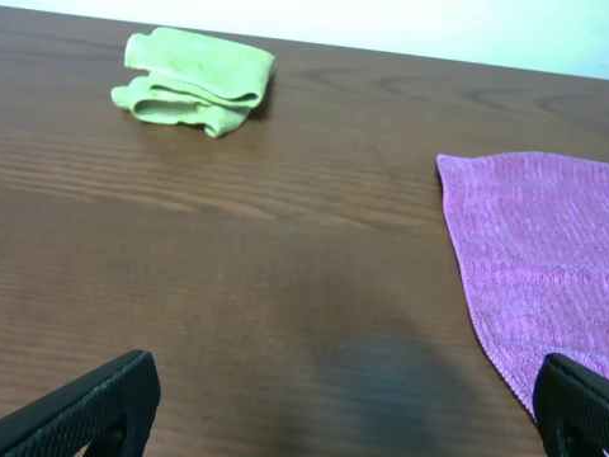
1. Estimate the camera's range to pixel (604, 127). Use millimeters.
451 millimeters.
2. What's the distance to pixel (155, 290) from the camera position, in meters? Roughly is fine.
0.27 meters.
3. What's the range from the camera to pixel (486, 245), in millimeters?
308 millimeters.
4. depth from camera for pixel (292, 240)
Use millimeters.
308 millimeters.
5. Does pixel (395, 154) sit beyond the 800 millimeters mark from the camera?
No.
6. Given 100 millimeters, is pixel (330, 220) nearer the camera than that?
No.
